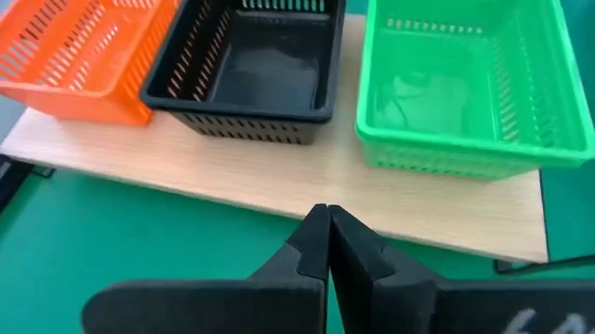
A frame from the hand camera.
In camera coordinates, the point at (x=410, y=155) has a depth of 17.2 cm.
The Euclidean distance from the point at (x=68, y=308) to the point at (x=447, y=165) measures 28.9 cm.
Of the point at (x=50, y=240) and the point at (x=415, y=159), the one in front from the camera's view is the point at (x=415, y=159).
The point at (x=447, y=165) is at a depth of 18.1 cm.
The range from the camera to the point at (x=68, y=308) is 22.6 cm.
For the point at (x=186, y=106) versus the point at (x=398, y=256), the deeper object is the point at (x=186, y=106).
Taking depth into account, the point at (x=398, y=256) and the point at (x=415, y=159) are 12.2 cm apart.
